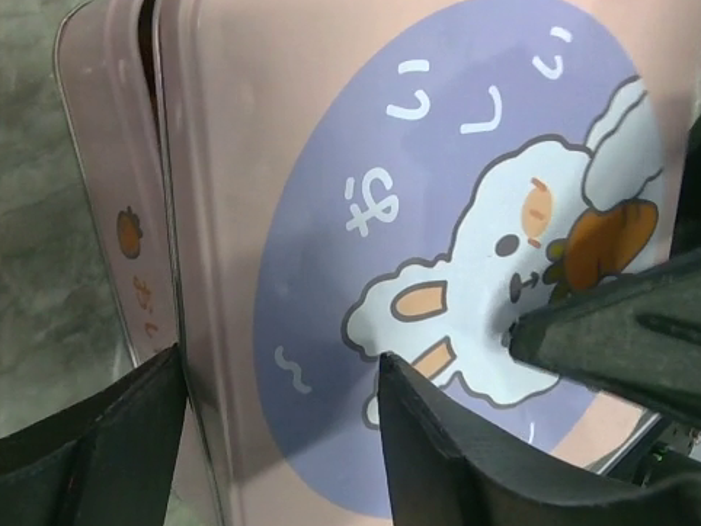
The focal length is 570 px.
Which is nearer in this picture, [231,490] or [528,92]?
[231,490]

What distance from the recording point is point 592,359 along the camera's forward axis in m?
0.17

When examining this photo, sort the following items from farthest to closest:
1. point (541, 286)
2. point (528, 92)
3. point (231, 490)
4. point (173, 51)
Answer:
point (541, 286)
point (528, 92)
point (231, 490)
point (173, 51)

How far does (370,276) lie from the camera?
148mm

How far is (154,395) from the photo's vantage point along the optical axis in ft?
0.37

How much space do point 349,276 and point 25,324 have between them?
9.9 centimetres

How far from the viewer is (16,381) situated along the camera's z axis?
0.16 metres

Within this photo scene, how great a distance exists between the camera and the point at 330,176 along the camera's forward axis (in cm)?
13.4

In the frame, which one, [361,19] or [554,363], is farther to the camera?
[554,363]

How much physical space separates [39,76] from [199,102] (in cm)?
7.2

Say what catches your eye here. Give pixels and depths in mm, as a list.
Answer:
- lid (423,163): 149 mm

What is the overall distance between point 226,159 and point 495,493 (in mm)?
84

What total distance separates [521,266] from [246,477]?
0.10 meters

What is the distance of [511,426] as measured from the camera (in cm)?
19.5

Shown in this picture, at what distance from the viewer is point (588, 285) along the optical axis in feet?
0.66

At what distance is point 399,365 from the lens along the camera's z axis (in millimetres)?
132

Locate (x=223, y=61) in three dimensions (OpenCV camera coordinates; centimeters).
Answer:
(-2.5, -4.0, 11.3)

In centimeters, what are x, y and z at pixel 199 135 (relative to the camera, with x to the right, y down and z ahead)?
(-3.0, -2.6, 11.5)
